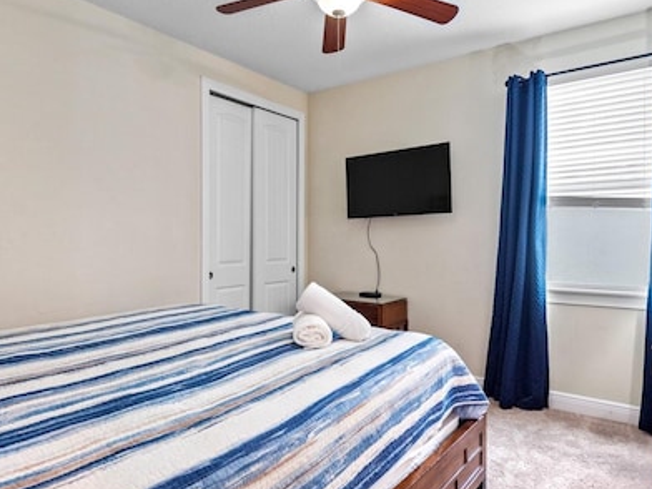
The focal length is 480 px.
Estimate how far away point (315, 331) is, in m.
2.045
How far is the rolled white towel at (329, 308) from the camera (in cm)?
213.7
